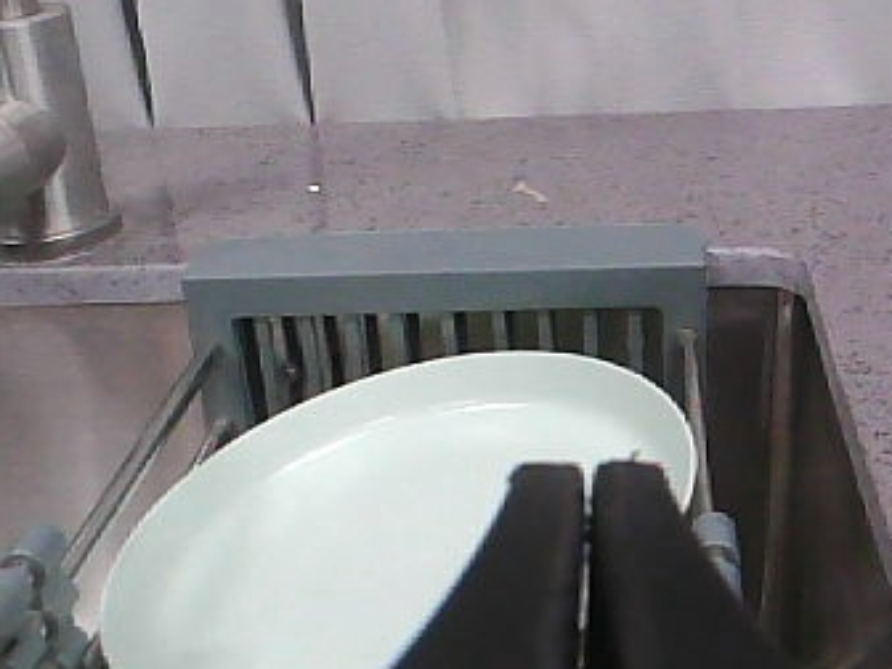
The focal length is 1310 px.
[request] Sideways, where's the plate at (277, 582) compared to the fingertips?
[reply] Roughly 95 mm left.
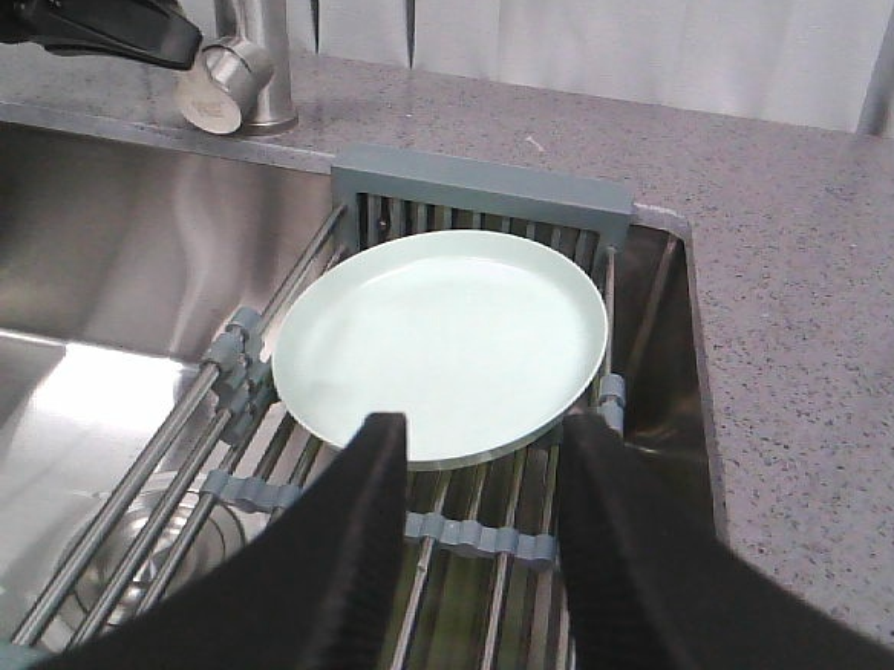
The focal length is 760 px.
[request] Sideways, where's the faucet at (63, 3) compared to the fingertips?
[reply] Roughly 203 mm left.
